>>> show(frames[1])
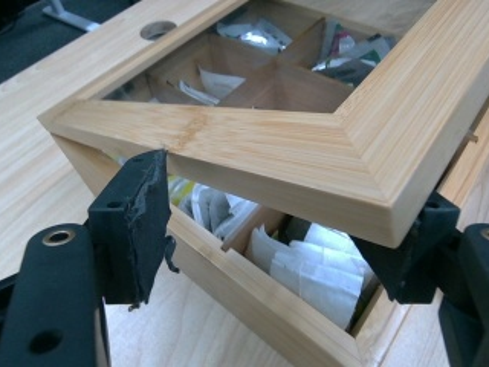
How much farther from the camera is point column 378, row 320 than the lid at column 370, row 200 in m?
about 0.068 m
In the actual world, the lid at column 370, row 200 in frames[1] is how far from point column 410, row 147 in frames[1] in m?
about 0.019 m
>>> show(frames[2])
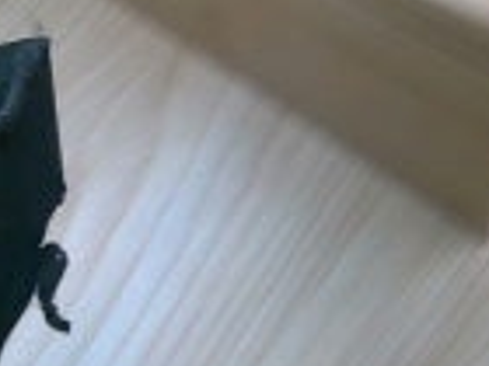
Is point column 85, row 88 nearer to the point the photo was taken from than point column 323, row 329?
no
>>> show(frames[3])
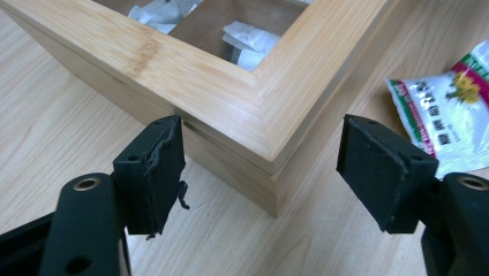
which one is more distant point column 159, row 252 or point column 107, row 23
point column 159, row 252
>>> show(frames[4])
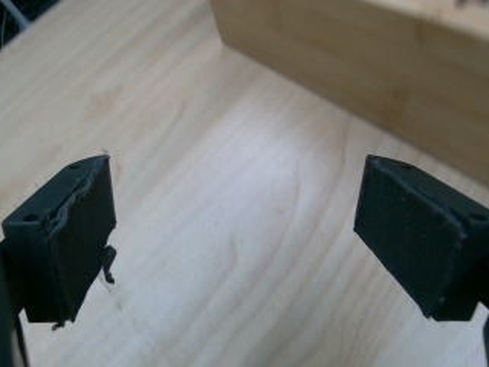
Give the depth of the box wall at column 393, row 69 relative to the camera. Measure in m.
about 0.156 m
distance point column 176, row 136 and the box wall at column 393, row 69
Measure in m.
about 0.133 m
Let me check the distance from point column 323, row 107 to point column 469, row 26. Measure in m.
about 0.093 m
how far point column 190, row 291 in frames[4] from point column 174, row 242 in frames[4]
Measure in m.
about 0.029 m
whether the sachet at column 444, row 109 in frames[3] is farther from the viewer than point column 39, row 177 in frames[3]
no
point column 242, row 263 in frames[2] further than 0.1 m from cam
yes
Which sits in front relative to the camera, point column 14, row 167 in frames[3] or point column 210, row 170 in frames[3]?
point column 210, row 170 in frames[3]
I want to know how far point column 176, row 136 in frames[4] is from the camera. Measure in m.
about 0.222 m
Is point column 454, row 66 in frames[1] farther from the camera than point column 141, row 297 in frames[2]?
no
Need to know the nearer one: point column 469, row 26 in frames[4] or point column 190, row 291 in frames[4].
point column 469, row 26 in frames[4]
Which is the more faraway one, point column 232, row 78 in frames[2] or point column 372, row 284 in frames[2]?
point column 232, row 78 in frames[2]
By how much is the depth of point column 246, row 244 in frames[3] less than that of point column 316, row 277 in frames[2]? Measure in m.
0.054 m
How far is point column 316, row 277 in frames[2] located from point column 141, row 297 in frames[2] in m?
about 0.047 m
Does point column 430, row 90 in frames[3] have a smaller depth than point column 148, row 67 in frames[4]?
yes
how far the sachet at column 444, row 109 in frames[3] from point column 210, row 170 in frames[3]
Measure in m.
about 0.152 m
